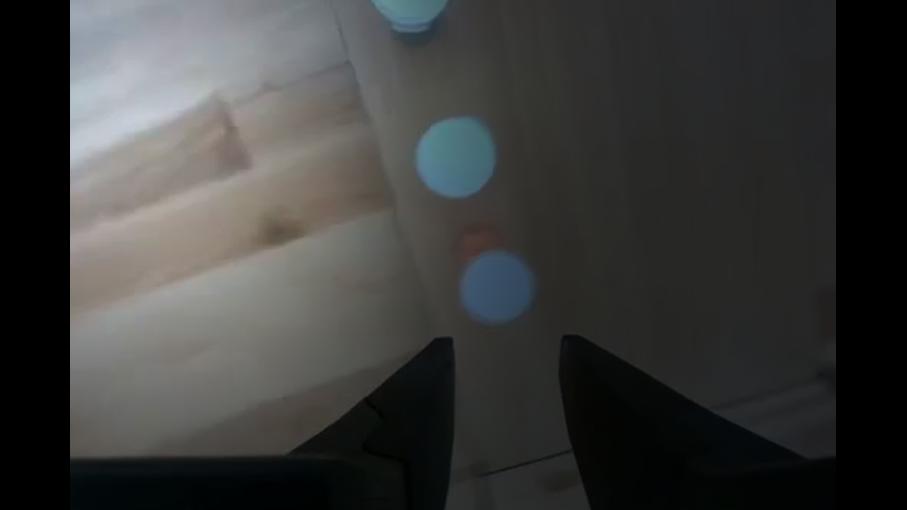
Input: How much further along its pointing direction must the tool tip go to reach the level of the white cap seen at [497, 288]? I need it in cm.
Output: 6.2
